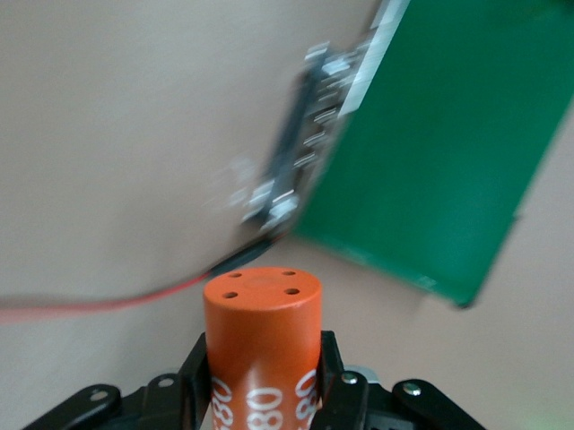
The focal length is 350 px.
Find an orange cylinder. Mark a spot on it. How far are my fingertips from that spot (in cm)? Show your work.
Where the fingertips would meet: pixel (268, 350), depth ≈ 16.4 cm
Orange cylinder: pixel (262, 311), depth ≈ 11.1 cm
Forward = object depth − fingertip depth = 11.1 − 16.4 = -5.3 cm
Right of the fingertips ≈ 0.2 cm
Down from the fingertips ≈ -3.3 cm
Straight-line distance = √(forward² + right² + down²) = √((-5.3)² + 0.2² + (-3.3)²) = 6.2 cm
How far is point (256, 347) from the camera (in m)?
0.114
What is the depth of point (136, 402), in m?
0.111
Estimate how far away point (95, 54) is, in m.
0.224
